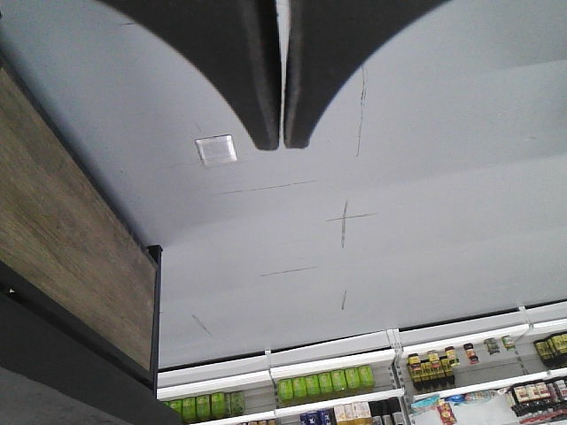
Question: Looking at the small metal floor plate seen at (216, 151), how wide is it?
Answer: 0.12 metres

